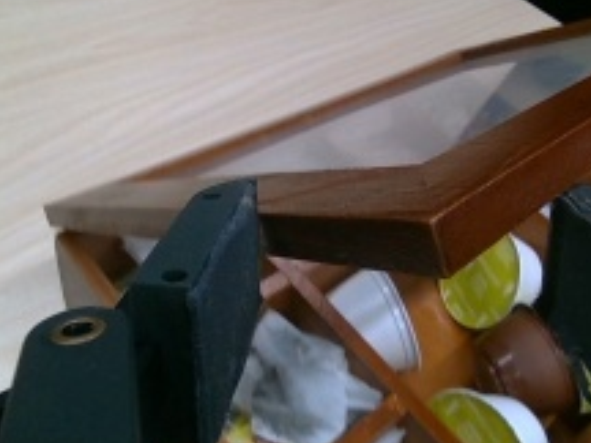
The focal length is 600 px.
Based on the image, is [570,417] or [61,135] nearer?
[570,417]

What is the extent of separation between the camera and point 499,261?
0.272m

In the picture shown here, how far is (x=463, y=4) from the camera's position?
0.550 meters

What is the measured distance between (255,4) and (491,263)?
0.305 metres

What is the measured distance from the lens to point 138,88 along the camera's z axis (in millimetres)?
379

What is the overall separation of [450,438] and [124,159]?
0.741 ft

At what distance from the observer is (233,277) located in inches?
3.46

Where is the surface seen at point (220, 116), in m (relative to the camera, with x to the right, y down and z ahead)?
(-0.046, -0.066, 0.375)

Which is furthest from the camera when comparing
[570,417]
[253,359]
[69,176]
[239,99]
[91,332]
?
[239,99]

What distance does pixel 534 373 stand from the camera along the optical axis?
0.239 m

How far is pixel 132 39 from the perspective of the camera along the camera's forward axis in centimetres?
41.3

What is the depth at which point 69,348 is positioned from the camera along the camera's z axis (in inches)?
2.64

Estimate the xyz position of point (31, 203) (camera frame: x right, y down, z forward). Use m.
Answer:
(-0.129, -0.009, 0.306)

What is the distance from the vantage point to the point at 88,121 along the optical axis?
35.1cm

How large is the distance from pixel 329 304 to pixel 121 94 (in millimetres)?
213

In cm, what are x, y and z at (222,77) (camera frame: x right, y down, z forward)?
(-4.8, -9.7, 40.2)

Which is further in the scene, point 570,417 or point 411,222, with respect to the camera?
point 570,417

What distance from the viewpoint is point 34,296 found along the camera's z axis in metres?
0.273

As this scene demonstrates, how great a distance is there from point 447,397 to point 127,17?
0.340 metres

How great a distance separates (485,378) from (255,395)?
104 millimetres

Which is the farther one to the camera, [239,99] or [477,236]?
[239,99]

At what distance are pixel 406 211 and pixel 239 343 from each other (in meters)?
0.032

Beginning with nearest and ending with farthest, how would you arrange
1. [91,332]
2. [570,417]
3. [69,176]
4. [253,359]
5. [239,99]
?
[91,332]
[253,359]
[570,417]
[69,176]
[239,99]
